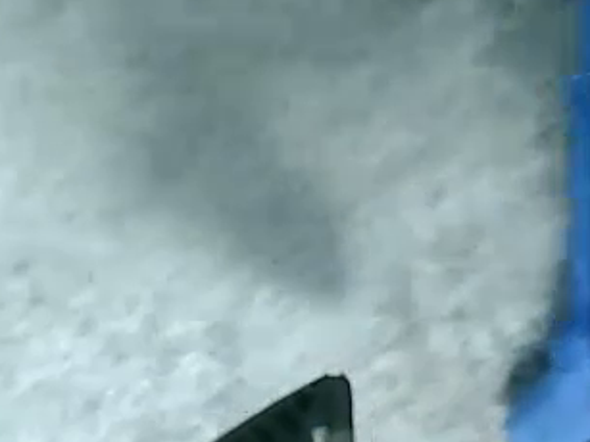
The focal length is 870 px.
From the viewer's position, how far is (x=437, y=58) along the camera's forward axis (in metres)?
0.11

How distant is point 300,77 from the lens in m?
0.11

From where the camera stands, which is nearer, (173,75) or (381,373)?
(173,75)

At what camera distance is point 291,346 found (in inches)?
5.41

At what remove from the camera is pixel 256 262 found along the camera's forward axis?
12.8cm

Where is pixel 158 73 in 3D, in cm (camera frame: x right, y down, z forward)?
(-1.7, -1.8, 11.1)

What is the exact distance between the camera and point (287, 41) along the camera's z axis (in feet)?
0.36

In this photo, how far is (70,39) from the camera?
0.356ft

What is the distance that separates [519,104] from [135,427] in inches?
3.14

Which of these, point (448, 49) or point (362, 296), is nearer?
point (448, 49)

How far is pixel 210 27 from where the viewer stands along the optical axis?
0.356ft

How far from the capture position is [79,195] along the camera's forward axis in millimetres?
120

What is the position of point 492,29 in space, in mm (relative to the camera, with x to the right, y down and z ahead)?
(26, -25, 111)

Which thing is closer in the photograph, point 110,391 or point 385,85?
point 385,85

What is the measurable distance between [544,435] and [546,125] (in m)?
0.06

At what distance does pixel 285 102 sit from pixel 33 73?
0.03m

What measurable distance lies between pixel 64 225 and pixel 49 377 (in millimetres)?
28

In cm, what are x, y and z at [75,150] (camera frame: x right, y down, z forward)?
(-2.8, -0.9, 11.6)

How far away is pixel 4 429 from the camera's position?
5.58 inches

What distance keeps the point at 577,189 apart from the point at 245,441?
57 mm
